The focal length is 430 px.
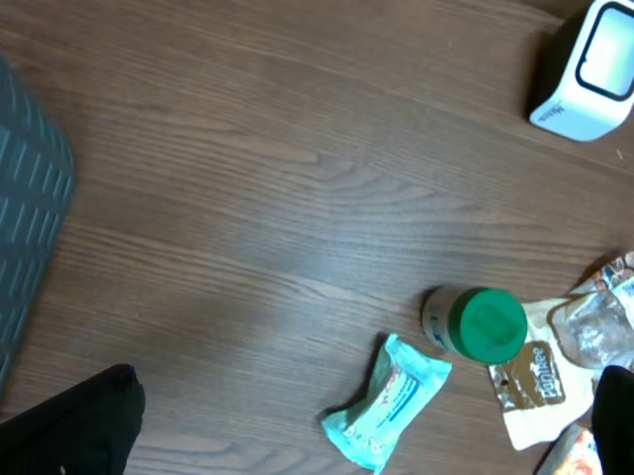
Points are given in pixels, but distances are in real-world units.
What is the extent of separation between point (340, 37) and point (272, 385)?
357mm

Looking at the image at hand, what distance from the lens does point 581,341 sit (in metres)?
0.426

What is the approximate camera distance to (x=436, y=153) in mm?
452

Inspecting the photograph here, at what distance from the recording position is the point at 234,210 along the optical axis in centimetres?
41.6

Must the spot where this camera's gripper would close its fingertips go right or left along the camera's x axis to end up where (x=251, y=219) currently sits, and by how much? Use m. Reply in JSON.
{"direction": "left", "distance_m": 0.069}

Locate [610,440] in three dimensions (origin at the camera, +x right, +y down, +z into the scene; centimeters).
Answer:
(5.2, 3.6, 7.2)

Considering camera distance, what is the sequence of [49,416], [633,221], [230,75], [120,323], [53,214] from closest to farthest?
[49,416]
[53,214]
[120,323]
[230,75]
[633,221]

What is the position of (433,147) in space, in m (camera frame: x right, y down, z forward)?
(0.126, -0.097, 0.452)

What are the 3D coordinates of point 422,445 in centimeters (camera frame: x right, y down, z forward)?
(10.7, 21.1, 42.6)

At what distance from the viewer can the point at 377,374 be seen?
40.1 centimetres

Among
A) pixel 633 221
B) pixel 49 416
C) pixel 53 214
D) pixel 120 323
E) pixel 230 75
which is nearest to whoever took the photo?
pixel 49 416

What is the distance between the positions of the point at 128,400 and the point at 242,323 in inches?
12.51

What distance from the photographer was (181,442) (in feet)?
1.287

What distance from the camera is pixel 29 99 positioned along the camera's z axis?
29.0 centimetres

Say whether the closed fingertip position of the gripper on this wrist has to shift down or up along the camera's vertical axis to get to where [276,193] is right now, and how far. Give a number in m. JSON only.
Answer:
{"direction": "up", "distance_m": 0.077}

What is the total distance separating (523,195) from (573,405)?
428mm

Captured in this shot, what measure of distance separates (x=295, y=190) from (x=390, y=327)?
0.167 metres

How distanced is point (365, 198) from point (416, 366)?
173mm

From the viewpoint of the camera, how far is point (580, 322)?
43.6cm

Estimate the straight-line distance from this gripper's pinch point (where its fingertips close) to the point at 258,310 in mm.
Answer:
324

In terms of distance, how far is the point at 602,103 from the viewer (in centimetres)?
42.0

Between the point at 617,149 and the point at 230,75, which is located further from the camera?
the point at 617,149

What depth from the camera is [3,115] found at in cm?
24.5

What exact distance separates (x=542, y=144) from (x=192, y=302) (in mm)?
415

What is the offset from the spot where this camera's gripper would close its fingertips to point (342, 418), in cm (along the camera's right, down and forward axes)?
(1.7, 13.3, 29.7)

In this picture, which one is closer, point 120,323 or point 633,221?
point 120,323

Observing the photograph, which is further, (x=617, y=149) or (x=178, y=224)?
(x=617, y=149)
